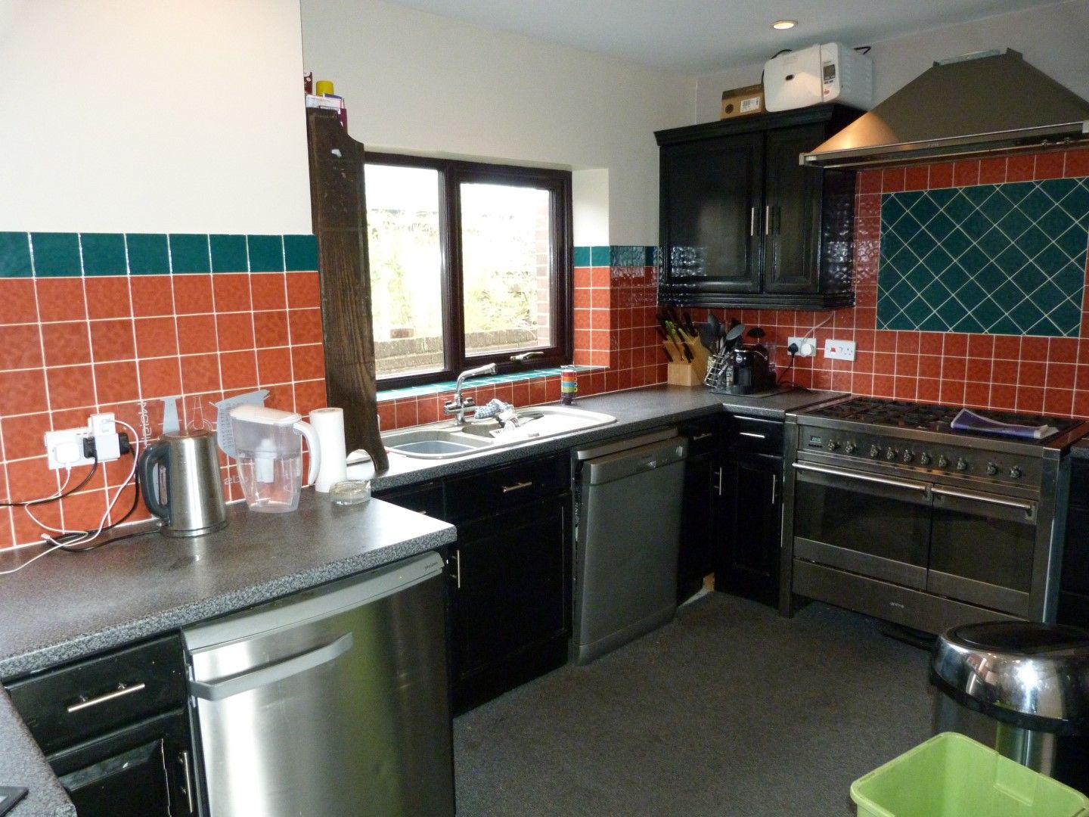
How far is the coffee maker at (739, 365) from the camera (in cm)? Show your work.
Opposite edges: (754, 326), (754, 394)
Physical span ≈ 33.0 cm
Span in pixels = 394 - 326 = 68 px
Focal length ≈ 790 px
Depth = focal length × physical span / span in pixels = 790 × 33.0 / 68 = 383.4 cm
